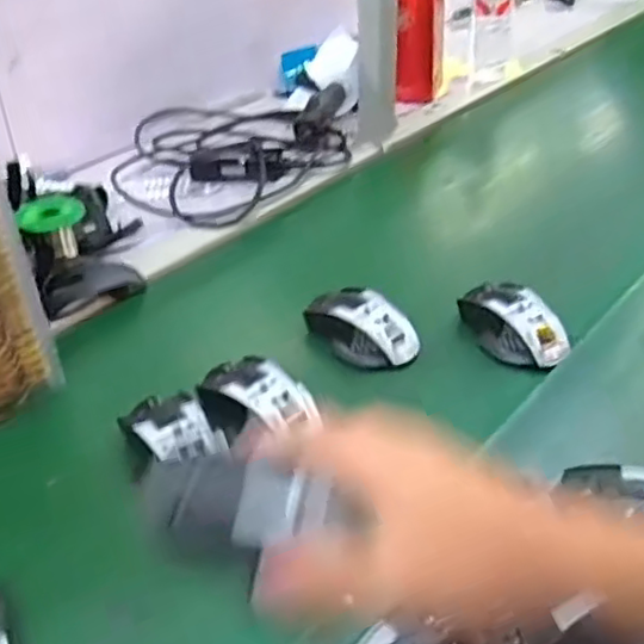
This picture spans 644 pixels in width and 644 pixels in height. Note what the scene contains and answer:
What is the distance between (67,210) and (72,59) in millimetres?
314

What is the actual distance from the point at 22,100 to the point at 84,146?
0.117 meters

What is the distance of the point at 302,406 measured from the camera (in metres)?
0.644

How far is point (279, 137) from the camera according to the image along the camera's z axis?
1.082 metres

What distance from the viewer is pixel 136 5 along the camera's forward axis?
3.524 ft

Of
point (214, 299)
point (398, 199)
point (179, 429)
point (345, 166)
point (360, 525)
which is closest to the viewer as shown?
point (360, 525)

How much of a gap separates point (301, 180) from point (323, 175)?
0.128 feet

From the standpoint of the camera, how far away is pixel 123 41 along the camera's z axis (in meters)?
1.079

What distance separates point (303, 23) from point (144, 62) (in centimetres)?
33.9

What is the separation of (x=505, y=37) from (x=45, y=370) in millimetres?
974

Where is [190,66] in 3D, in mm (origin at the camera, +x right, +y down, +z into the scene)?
(-201, -390, 1185)

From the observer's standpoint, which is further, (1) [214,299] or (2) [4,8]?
(1) [214,299]

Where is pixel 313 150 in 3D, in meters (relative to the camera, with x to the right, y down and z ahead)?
(-0.012, -0.232, 1.057)

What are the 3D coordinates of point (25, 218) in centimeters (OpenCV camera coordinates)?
(-30.8, -10.7, 81.2)

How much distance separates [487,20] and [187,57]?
0.504 metres

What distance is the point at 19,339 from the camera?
0.657m

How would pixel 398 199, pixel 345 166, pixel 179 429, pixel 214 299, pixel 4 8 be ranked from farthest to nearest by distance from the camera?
pixel 398 199 → pixel 214 299 → pixel 345 166 → pixel 4 8 → pixel 179 429

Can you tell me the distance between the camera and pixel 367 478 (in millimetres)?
339

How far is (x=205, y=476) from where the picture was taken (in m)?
0.353

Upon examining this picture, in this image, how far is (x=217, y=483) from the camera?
348 mm

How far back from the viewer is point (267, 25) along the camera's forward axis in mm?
1275

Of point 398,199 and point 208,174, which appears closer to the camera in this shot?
point 208,174

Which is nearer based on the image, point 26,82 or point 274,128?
point 26,82
